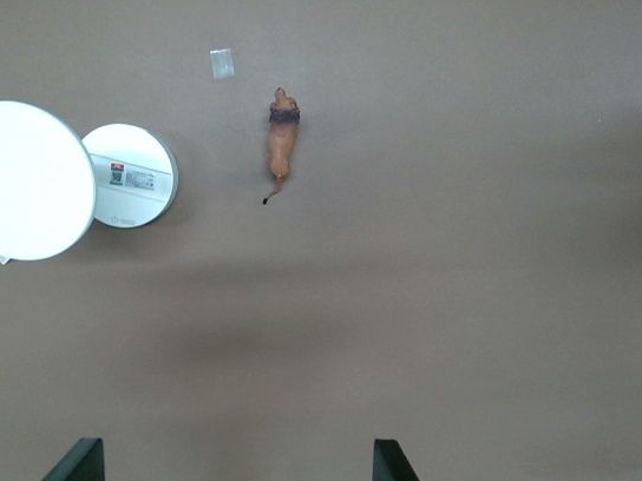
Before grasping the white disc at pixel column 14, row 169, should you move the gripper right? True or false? false
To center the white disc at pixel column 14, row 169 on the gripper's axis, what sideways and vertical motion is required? Left: 178 mm, then up: 127 mm.
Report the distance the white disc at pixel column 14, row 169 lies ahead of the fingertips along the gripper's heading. About 182 mm.
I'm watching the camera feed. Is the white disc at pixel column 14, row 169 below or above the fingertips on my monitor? Above.
